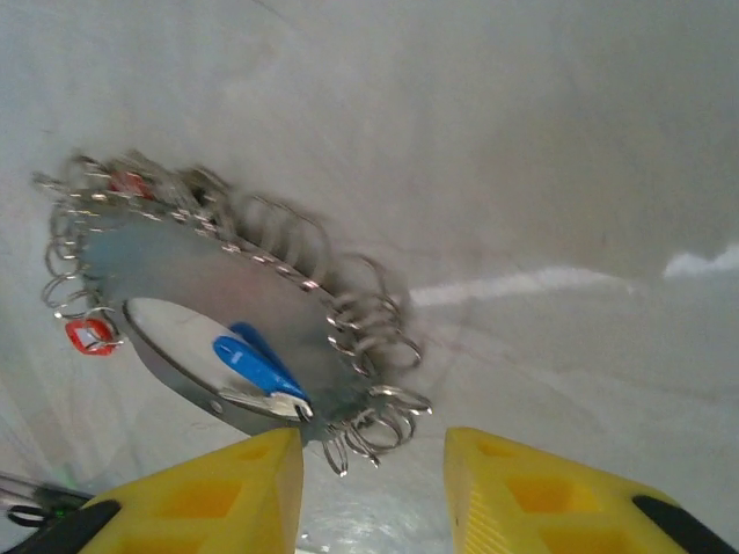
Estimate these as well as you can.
Guess how far the blue key located at <254, 358> is from the lens. Tell me briefly.
About 19.2 cm from the camera.
Which object, the point at <253, 487> or the point at <148, 365>, has more distance to the camera? Tell me briefly.
the point at <148, 365>
The blue key located at <254, 358> to the point at <336, 58>, how far? Tell me briefly.
~12.3 cm
Are the camera and the point at <681, 486> more than 27 cm apart?
No.
How much distance separates the camera from the point at <615, 277>? Tell me briefly.
Depth: 11.5 cm.
How much distance separates the camera from the point at <458, 125>? Tell me briefly.
Somewhere near 11.6 cm.
Given 20 cm, is the point at <336, 58> nearer the camera than that?
Yes.
